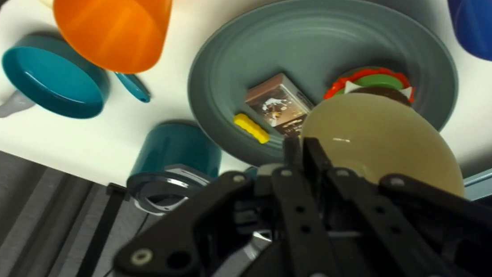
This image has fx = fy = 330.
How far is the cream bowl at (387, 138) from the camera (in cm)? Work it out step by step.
Real span ≈ 8.0 cm
Edge pixels: (302, 125), (453, 154)
Span in the image = √((453 − 302)² + (154 − 125)²) = 154 px
Depth = focal length × real span ÷ span in the image = 330 × 8.0 ÷ 154 = 17.1 cm
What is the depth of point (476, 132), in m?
0.364
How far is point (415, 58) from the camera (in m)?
0.281
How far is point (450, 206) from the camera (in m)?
0.105
